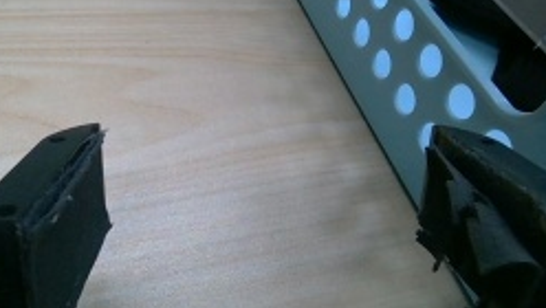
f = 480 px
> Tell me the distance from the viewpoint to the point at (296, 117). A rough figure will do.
Maybe 168 millimeters.
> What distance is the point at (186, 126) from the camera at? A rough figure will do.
Approximately 152 millimeters.
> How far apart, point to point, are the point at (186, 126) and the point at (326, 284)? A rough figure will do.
roughly 64 millimeters
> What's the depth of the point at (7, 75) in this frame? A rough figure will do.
I'd estimate 144 millimeters.
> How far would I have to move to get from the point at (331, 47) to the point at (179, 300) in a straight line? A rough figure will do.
Somewhere around 114 millimeters.
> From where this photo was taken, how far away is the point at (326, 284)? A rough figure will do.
It's about 134 millimeters away.
